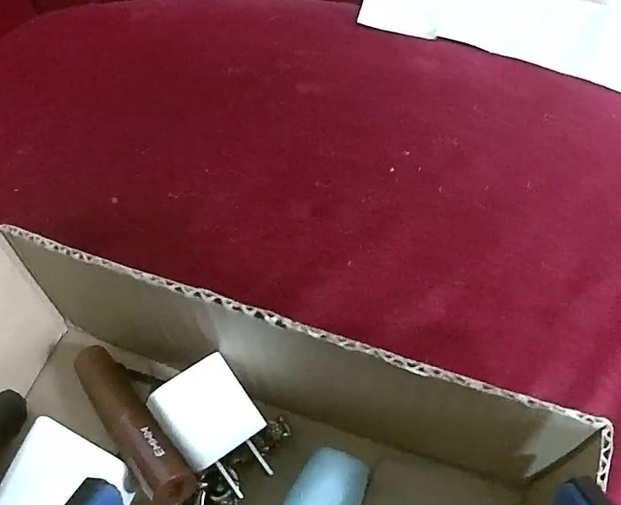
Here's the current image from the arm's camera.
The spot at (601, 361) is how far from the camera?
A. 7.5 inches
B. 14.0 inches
A
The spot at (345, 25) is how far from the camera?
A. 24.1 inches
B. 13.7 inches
B
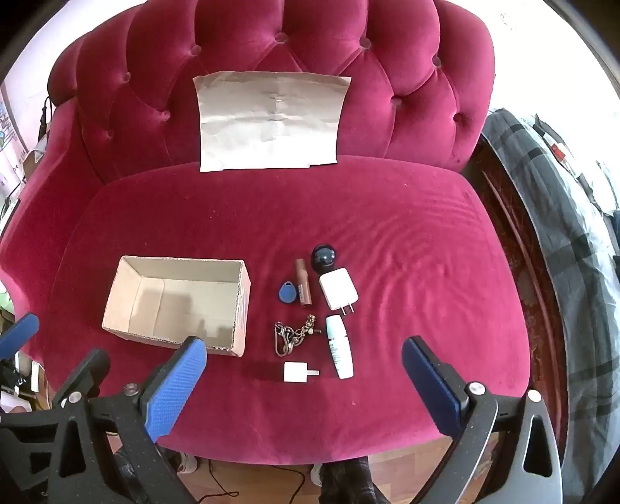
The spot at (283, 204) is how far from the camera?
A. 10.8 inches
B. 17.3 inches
B
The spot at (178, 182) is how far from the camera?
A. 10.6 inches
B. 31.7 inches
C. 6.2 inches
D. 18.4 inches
D
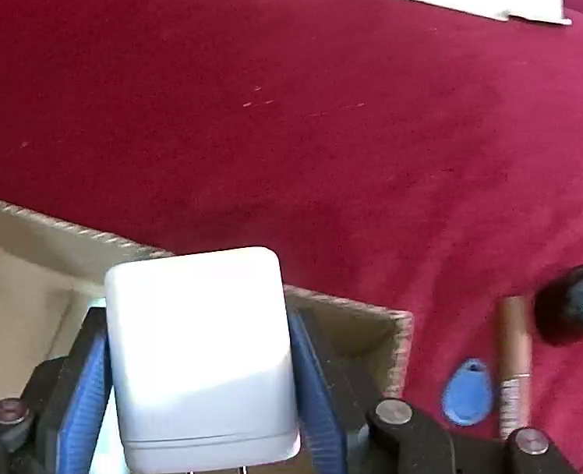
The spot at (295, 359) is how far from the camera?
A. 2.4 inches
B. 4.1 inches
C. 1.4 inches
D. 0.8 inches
B
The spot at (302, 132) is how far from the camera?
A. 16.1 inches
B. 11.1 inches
B
